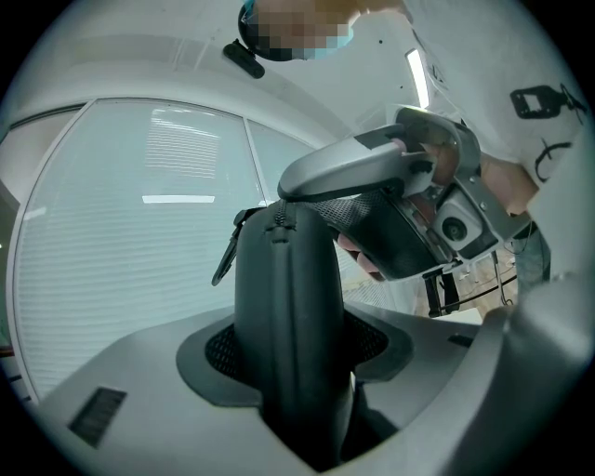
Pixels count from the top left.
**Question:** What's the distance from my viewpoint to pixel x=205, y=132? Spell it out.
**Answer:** Fifty-eight centimetres.

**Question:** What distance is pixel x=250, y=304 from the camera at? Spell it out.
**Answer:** Seven centimetres.

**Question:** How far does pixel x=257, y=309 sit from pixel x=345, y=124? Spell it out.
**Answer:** Three hundred ten centimetres.

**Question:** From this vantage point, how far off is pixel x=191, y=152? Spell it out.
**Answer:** Forty-nine centimetres.

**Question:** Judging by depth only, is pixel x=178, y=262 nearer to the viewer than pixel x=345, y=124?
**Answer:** Yes.

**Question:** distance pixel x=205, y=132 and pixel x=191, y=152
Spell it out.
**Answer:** Twenty centimetres.

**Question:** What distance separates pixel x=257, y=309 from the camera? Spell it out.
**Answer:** Seven centimetres.

